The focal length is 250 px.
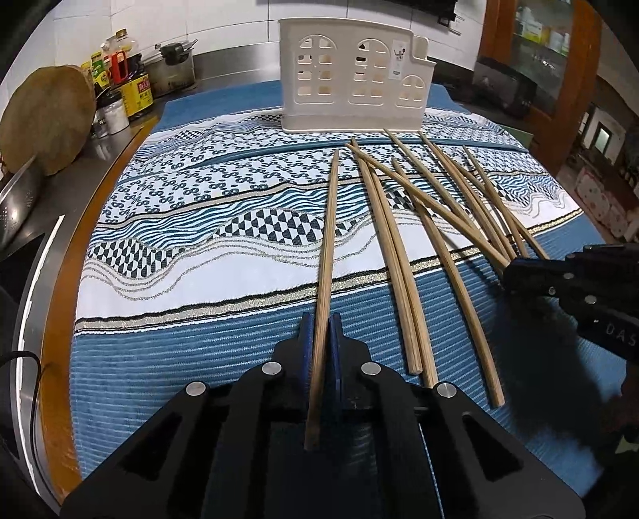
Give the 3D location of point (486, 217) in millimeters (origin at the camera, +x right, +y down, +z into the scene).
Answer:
(147, -37, 184)

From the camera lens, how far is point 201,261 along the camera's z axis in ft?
0.49

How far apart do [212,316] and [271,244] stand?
0.201ft

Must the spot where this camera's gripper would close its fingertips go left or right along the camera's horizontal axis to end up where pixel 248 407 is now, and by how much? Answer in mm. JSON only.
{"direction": "left", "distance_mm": 21}

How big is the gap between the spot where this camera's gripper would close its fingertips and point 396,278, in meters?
0.05

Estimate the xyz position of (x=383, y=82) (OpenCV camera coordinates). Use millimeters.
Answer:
(71, -204, 226)

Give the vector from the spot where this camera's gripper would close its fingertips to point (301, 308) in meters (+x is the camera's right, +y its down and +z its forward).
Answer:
(-0.011, -0.007, 0.005)

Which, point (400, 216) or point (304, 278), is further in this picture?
point (400, 216)

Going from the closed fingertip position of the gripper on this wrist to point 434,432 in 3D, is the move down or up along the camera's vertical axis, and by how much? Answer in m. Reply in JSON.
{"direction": "down", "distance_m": 0.018}

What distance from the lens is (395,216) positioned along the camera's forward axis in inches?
7.29

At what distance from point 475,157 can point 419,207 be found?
7.43 inches

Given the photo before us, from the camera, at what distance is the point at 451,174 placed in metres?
0.22

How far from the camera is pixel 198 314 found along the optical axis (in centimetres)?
12.8

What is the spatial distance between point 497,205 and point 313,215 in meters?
0.19

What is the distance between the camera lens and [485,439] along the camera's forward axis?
0.141 ft

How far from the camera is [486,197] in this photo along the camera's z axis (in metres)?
0.22

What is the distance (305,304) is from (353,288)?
3.0 cm

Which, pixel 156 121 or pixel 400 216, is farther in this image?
pixel 156 121

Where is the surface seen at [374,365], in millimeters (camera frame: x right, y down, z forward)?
(19, 38, 80)

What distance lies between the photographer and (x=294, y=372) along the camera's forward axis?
0.261 feet

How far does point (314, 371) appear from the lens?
0.356 feet

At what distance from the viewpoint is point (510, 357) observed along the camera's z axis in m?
0.11

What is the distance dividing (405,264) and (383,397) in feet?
0.33

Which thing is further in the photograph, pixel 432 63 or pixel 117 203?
pixel 432 63

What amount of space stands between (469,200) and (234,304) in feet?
0.70

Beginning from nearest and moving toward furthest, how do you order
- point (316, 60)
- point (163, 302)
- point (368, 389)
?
point (368, 389) → point (163, 302) → point (316, 60)

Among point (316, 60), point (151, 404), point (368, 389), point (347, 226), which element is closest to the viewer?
point (368, 389)
